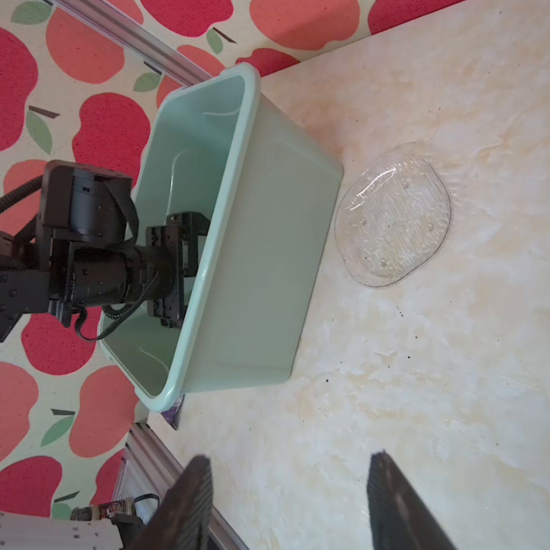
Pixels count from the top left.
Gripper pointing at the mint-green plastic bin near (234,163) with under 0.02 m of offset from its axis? Nope.
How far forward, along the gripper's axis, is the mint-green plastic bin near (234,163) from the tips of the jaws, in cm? About 30.4 cm.
